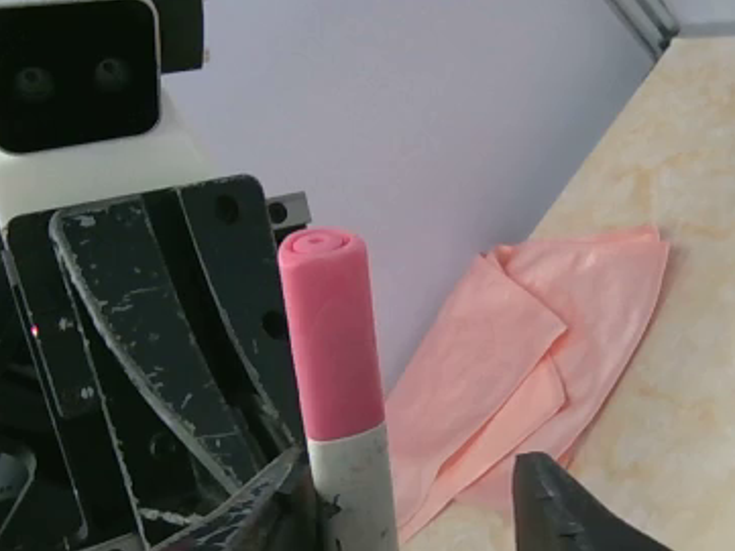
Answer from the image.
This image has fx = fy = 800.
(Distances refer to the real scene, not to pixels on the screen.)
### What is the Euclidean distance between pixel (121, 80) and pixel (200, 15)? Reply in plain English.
Straight-line distance, pixel (121, 80) to pixel (200, 15): 0.026m.

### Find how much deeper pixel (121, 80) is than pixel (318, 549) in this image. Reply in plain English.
Along the optical axis, pixel (121, 80) is offset behind pixel (318, 549) by 0.074m.

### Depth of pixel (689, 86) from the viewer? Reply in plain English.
The distance between the lens and pixel (689, 86) is 0.690m.

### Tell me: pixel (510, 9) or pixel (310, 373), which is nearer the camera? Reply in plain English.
In this photo, of pixel (510, 9) and pixel (310, 373), the one closer to the camera is pixel (310, 373).

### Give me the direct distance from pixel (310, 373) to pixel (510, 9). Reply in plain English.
Between pixel (310, 373) and pixel (510, 9), the distance is 0.710m.

